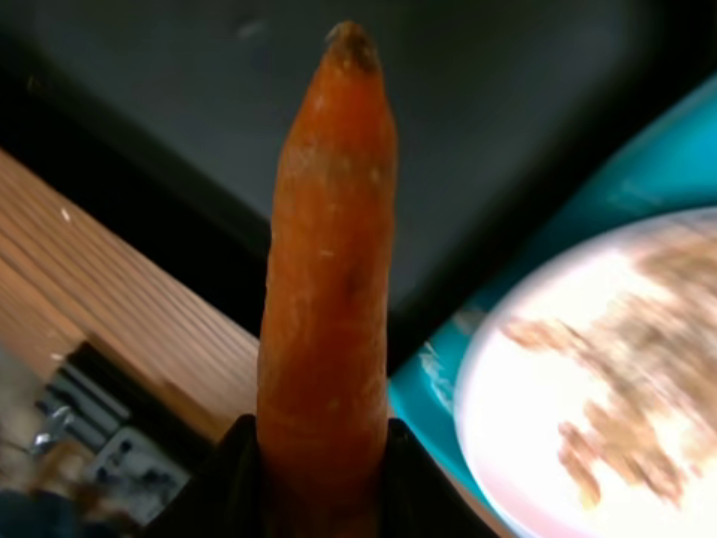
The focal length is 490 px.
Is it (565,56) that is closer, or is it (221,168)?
(565,56)

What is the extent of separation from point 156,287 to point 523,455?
0.688 feet

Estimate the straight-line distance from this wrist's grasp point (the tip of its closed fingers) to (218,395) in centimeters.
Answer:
20.7

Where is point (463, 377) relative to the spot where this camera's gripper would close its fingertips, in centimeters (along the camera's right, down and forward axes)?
(5.5, 1.5, 12.6)

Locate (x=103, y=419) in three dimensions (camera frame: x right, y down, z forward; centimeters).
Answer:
(-15.5, 9.1, 28.1)

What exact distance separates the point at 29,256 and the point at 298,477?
27.1 centimetres

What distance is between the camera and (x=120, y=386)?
287 mm

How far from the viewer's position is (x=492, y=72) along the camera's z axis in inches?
7.09

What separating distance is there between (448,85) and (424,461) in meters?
0.149

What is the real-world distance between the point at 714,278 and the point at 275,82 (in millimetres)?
184

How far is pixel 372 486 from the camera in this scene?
79mm

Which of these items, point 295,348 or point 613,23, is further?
point 613,23

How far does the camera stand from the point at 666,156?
0.185m

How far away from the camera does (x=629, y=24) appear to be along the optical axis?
0.551 ft

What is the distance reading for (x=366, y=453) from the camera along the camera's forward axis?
0.077 meters

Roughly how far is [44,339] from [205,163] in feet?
0.584

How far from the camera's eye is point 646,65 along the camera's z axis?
0.172m

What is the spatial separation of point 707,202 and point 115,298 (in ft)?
0.935

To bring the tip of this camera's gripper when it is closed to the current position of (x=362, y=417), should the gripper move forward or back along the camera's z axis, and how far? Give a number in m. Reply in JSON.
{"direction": "back", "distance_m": 0.018}

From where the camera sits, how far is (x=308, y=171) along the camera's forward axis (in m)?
0.073

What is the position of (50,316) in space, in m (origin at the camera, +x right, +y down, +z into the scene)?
(-0.192, 0.029, 0.285)

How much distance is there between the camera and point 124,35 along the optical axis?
0.204m

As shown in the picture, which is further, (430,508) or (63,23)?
(63,23)

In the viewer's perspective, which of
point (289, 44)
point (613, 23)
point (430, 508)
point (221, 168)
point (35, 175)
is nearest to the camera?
point (430, 508)

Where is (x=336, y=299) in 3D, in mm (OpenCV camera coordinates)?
(-3, 5, 73)

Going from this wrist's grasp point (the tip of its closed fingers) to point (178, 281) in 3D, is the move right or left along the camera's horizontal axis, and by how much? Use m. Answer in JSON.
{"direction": "left", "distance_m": 0.088}

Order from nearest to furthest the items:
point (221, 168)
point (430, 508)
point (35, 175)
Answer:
point (430, 508) < point (221, 168) < point (35, 175)
